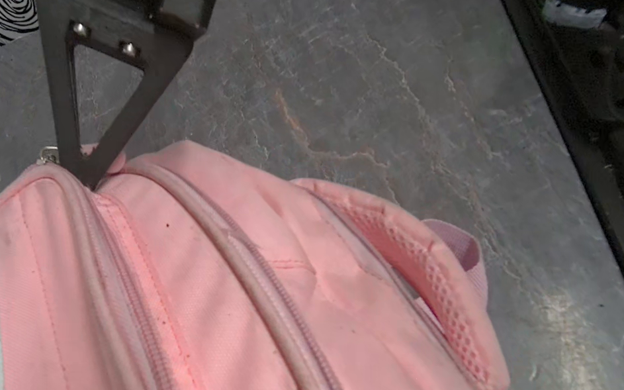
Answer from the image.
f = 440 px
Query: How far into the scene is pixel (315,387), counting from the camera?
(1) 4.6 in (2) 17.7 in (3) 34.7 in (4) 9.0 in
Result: 1
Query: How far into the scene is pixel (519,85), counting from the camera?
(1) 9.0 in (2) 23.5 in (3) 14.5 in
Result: 3
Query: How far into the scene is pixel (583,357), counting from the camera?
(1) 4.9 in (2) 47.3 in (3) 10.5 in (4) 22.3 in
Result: 3
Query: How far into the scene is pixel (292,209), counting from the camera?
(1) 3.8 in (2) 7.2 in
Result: 2
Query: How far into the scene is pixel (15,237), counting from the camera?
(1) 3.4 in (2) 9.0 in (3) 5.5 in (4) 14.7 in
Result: 3
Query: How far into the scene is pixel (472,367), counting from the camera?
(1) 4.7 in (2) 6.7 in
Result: 2
